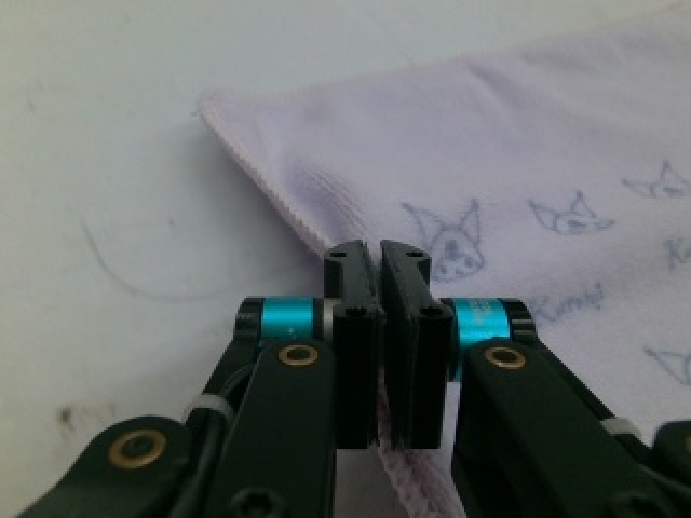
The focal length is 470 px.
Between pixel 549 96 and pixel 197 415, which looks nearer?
pixel 197 415

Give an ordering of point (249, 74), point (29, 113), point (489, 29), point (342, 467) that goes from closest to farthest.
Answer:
point (342, 467)
point (29, 113)
point (249, 74)
point (489, 29)

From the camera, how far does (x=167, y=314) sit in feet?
0.402

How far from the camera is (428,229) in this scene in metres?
0.144

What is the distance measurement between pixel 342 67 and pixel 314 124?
0.138 ft

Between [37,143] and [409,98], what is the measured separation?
13.3 cm

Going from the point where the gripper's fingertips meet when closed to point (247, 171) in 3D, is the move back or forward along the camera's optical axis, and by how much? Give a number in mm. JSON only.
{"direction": "forward", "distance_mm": 30}

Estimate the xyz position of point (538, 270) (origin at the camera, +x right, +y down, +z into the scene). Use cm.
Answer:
(5.8, 0.4, 14.4)

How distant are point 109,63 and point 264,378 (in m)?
0.162

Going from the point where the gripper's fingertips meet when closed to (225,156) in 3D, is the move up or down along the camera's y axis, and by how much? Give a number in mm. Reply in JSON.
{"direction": "up", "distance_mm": 42}

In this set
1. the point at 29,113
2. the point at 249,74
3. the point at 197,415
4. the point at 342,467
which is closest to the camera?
the point at 197,415

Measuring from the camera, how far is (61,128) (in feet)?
0.500

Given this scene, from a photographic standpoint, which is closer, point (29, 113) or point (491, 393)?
point (491, 393)

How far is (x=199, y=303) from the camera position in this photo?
12.6cm

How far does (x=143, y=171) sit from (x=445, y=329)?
11.4 centimetres

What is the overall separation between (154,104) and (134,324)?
8.8cm

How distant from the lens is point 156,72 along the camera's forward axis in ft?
0.578

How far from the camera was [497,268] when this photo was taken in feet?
0.461

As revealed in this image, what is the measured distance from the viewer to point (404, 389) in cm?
8.2

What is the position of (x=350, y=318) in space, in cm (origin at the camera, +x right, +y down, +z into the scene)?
(0.1, 1.0, 8.1)

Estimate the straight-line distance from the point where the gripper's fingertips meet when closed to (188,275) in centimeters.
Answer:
5.2

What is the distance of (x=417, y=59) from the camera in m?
0.209

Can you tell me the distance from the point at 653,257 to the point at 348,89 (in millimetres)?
126

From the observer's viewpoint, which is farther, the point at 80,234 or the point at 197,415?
the point at 80,234

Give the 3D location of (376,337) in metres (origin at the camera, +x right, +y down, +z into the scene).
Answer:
(0.005, 0.014, 0.083)

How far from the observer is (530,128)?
0.190 m

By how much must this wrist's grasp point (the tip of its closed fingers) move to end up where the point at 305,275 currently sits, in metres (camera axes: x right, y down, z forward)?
(-0.016, -0.003, 0.014)
